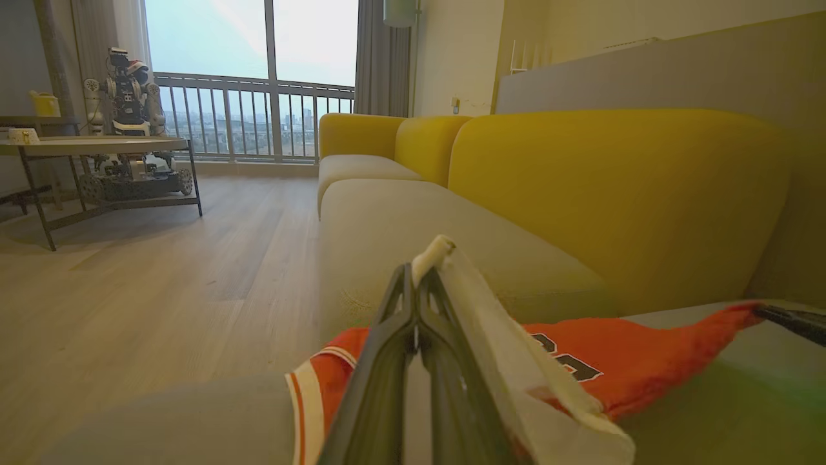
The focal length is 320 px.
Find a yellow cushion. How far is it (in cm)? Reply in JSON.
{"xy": [646, 188], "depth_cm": 59.4}
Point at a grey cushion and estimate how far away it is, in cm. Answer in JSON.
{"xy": [385, 217], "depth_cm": 84.5}
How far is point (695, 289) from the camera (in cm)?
59.9
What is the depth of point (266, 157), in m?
3.462
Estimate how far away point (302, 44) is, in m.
3.176
